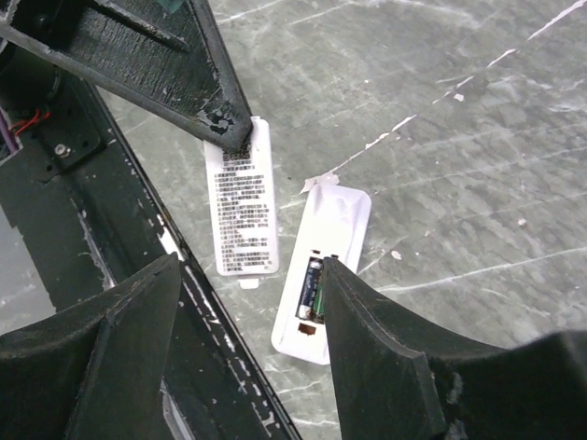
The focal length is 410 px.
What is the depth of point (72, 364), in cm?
6.7
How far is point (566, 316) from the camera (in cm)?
27.8
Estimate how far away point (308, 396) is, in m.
0.29
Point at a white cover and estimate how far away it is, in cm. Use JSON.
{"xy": [245, 216], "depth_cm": 14.5}
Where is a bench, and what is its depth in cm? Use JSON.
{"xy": [514, 132], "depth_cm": 31.6}
